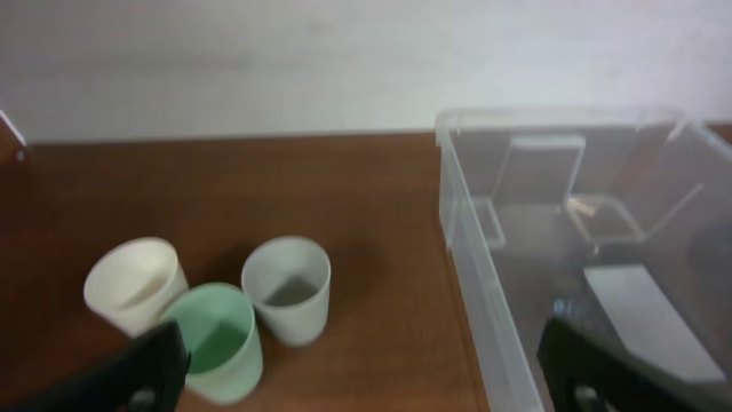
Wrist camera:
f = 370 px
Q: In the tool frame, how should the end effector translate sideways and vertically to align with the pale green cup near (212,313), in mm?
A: 138 mm left, 157 mm down.
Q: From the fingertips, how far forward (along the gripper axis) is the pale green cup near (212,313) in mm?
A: 182 mm.
